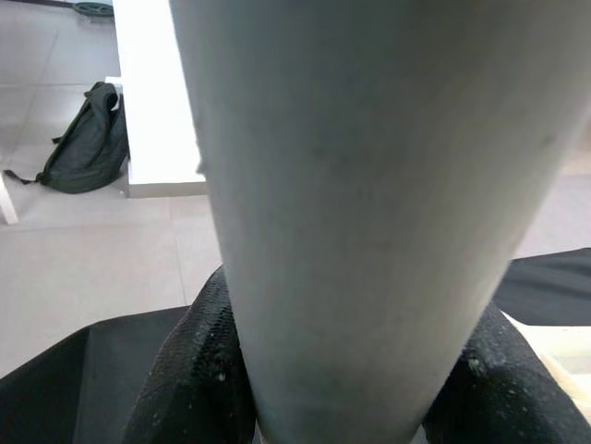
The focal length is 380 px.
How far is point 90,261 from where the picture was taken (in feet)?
3.345

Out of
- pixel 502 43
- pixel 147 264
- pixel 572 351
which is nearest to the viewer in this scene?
pixel 502 43

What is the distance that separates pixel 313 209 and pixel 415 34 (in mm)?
23

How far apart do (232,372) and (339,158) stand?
0.039 metres

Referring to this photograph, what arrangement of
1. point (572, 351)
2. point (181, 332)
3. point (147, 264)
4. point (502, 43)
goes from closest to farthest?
point (502, 43) → point (181, 332) → point (572, 351) → point (147, 264)

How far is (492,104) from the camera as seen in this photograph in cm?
4.1

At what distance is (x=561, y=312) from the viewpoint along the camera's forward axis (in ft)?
0.897

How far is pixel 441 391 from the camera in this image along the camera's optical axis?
0.205ft

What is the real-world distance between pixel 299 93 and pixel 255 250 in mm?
24

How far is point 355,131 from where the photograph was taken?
0.042 m

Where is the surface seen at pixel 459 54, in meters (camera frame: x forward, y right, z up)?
(0.037, 0.016, 0.017)

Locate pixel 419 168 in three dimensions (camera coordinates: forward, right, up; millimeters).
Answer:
(44, 14, 6)

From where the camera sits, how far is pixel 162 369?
0.061 metres

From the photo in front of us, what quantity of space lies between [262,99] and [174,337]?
44 mm

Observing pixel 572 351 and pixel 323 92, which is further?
pixel 572 351

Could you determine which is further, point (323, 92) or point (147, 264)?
point (147, 264)

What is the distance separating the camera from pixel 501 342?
0.062m

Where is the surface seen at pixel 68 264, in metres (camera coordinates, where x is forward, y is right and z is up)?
(1.006, -0.614, -0.122)

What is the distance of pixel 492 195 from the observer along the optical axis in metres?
0.047

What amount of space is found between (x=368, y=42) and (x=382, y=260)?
0.027 metres

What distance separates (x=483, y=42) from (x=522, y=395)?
5.1 centimetres

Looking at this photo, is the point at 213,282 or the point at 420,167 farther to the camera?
the point at 213,282

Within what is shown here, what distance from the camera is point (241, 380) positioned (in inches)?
2.48
